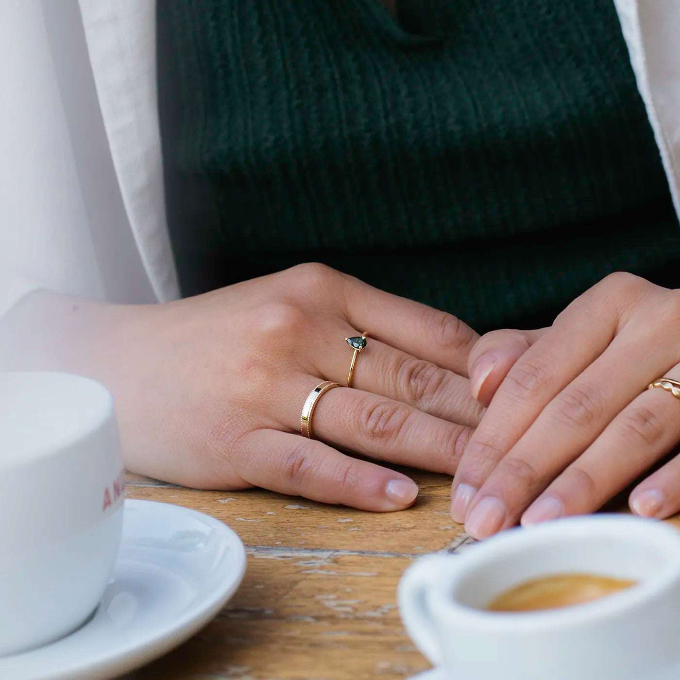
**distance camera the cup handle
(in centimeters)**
About 33.2 cm

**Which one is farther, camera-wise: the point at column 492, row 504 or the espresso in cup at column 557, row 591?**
The point at column 492, row 504

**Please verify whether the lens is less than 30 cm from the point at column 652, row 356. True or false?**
False

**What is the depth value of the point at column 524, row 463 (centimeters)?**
About 45.4 cm

